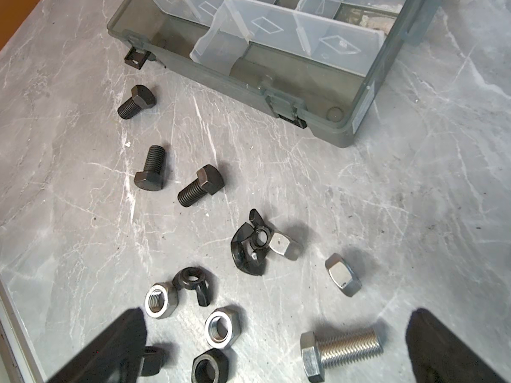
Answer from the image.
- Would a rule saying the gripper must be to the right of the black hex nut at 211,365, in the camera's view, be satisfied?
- yes
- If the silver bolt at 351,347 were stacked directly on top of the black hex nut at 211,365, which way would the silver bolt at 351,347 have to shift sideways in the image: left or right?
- left
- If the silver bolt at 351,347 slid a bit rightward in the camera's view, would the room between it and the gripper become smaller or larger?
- larger
